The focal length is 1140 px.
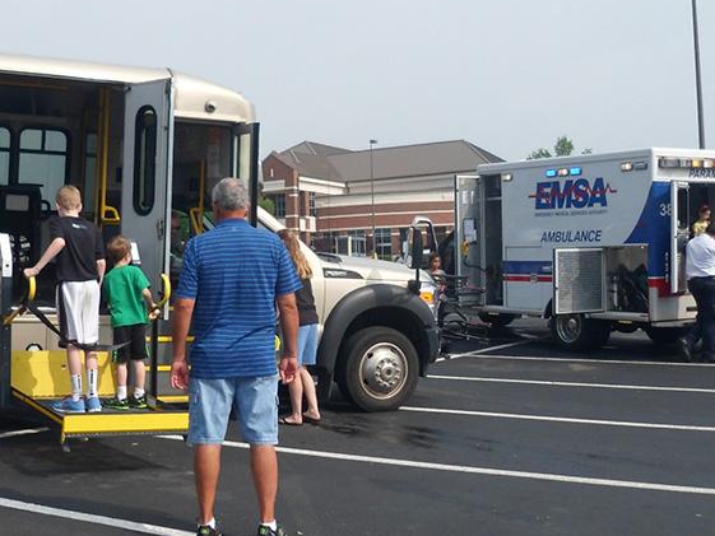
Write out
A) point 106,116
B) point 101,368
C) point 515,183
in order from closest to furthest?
1. point 101,368
2. point 106,116
3. point 515,183

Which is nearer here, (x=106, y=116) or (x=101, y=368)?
(x=101, y=368)

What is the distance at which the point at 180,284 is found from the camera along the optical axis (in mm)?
5410

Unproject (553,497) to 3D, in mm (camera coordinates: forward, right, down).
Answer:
(6754, 1151, 1348)

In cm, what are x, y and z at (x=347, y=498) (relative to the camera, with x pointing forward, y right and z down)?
(661, -6, 133)

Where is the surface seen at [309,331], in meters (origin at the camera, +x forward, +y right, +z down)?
(9.31, -0.40, 0.52)

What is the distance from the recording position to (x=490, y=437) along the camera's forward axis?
8.88 metres

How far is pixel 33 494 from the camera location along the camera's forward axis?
6542 mm

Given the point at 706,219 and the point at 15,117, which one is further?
the point at 706,219

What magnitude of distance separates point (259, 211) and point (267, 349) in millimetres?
4136

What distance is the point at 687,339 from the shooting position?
1445 cm

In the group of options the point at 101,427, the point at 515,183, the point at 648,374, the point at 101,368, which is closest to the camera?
the point at 101,427

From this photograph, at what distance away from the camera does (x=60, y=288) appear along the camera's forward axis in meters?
7.74

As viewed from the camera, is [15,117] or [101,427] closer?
[101,427]

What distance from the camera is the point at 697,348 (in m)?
14.5

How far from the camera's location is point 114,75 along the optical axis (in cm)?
881

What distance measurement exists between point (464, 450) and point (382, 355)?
1924 mm

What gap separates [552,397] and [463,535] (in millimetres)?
5584

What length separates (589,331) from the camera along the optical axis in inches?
601

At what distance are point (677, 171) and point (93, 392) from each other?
9.04 meters

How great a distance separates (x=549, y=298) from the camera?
1548cm

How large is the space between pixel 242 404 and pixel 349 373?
4.56m

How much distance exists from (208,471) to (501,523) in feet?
5.57
